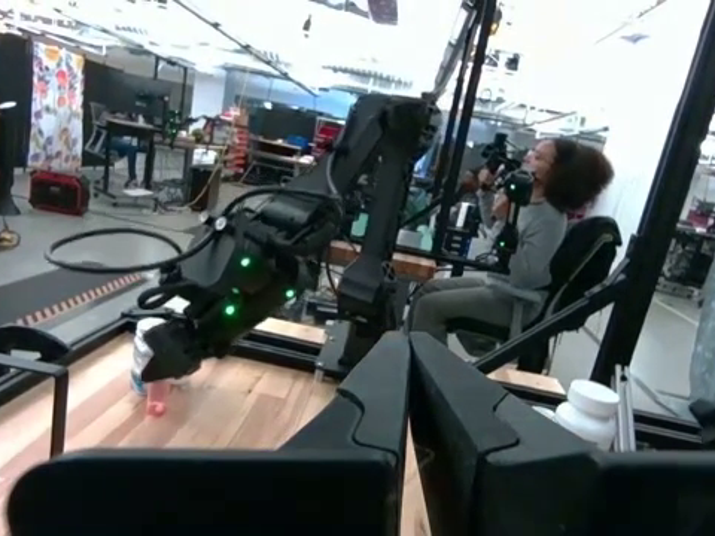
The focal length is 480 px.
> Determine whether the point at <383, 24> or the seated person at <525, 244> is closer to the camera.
seated person at <525, 244>
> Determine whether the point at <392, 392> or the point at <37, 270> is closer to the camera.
point at <392, 392>
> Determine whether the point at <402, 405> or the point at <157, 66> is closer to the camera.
point at <402, 405>
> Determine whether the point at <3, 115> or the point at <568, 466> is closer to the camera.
point at <568, 466>
